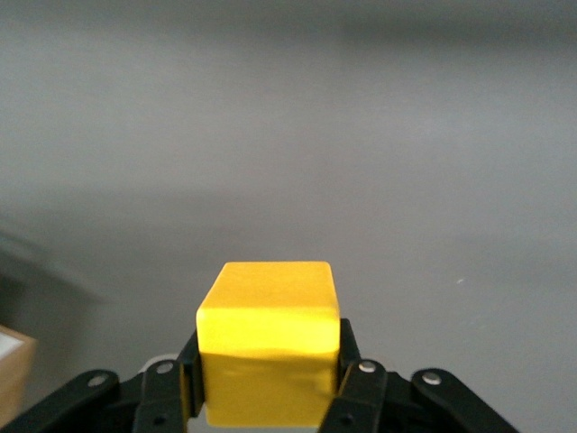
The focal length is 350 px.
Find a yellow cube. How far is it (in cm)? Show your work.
Location: (267, 351)
Opposite edges: (197, 344), (340, 344)
Span in the image = 340 - 197 = 143 px
True span ≈ 4.9 cm
Distance = focal length · true span / span in the image = 350 · 4.9 / 143 = 12.0 cm
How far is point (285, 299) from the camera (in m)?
0.125
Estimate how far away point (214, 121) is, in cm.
47.0
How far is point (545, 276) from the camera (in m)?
0.497
